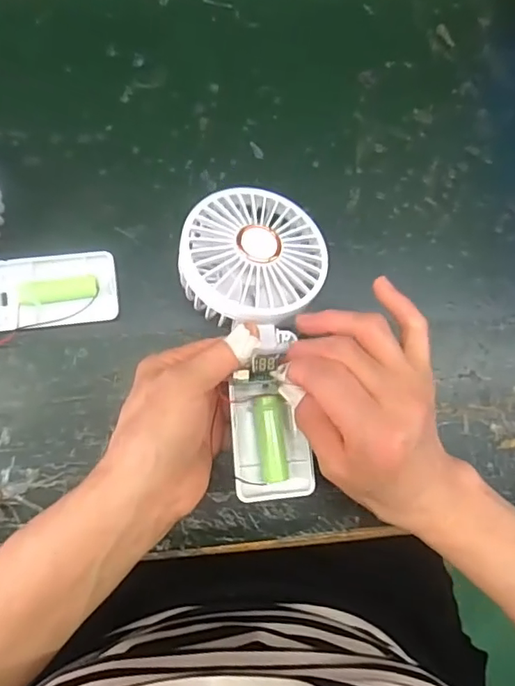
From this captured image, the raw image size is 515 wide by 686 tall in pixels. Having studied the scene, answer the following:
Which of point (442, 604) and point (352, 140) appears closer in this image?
point (352, 140)

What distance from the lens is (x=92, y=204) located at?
0.347 meters

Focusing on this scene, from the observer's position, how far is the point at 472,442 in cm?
36.3

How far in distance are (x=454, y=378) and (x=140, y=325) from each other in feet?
0.720

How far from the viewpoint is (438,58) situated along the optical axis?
390 millimetres

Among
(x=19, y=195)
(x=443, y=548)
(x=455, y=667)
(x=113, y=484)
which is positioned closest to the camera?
(x=113, y=484)

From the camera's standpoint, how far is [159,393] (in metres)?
0.257

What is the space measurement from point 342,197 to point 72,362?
218 millimetres

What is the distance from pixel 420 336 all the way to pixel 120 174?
0.226 metres

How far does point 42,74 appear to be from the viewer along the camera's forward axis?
0.358m

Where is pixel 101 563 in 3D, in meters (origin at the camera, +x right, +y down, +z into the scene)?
(-0.076, 0.108, 0.257)

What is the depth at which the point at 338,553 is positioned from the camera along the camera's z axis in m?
0.402

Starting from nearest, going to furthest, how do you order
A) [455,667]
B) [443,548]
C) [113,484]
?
[113,484] < [443,548] < [455,667]

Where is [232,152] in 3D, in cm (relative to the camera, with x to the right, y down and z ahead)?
(-1.7, -13.5, 36.5)

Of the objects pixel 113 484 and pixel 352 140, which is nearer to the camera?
pixel 113 484

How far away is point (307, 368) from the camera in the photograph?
0.857 ft

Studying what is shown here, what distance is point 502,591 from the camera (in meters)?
0.272

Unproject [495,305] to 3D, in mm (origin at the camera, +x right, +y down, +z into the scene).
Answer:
(173, -28, 378)

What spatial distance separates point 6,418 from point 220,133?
0.789 ft

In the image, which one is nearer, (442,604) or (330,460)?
(330,460)

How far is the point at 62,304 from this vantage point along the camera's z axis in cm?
33.3

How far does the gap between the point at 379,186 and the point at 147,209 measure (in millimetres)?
165

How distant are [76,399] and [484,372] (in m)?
0.281
